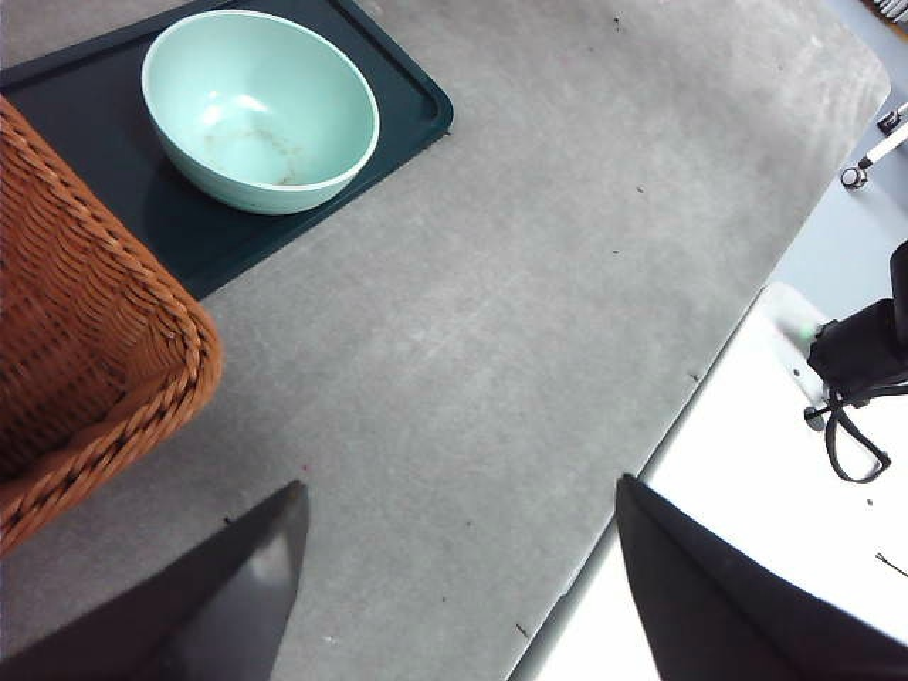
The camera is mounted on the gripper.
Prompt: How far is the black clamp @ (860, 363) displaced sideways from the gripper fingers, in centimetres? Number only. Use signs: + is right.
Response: 28.5

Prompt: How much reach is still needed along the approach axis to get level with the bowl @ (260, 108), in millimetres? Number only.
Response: 317

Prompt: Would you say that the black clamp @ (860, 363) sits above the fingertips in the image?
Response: Yes

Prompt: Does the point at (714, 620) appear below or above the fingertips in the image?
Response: Below

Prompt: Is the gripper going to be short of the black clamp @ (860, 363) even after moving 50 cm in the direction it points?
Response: No

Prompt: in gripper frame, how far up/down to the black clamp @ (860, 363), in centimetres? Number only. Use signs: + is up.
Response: -10.8

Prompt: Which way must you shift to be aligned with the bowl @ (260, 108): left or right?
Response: left

